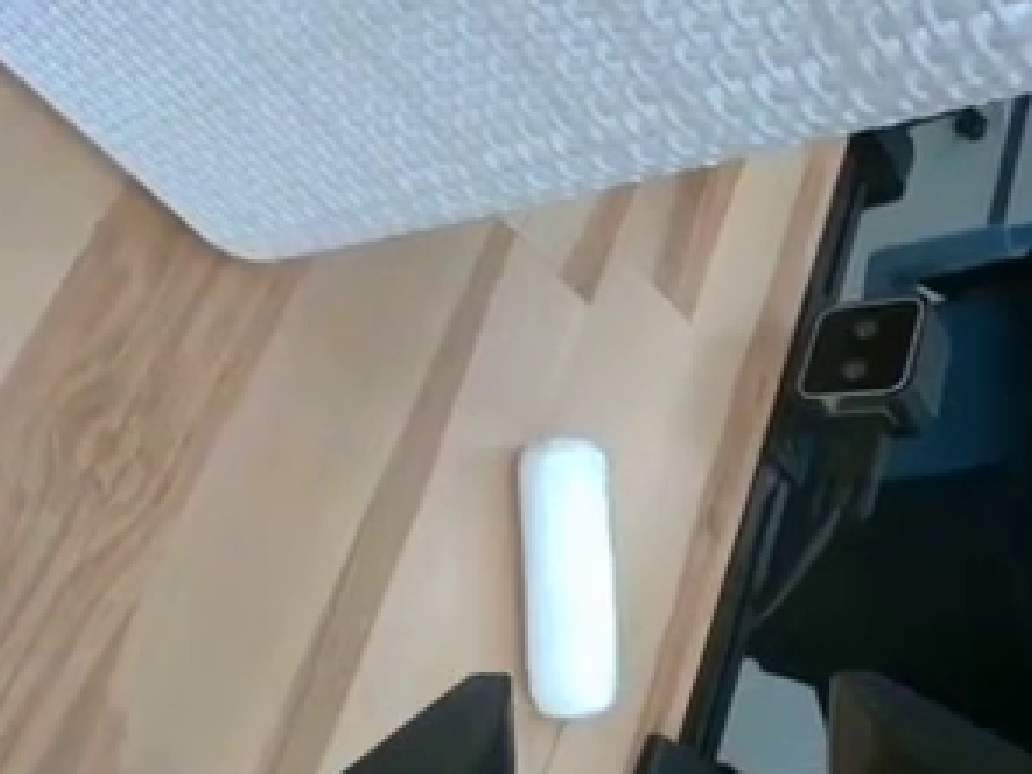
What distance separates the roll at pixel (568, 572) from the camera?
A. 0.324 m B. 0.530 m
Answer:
A
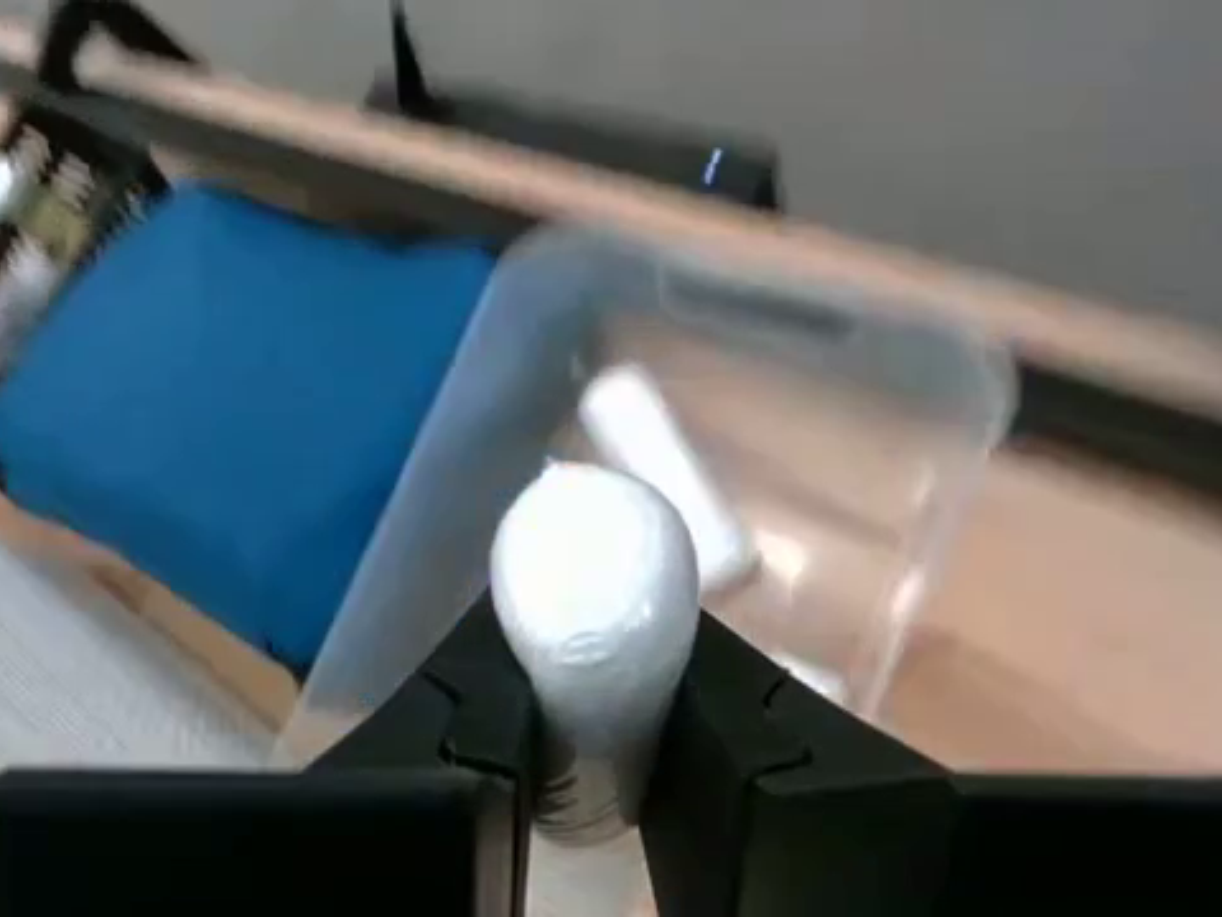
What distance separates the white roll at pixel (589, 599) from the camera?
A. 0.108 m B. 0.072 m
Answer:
B
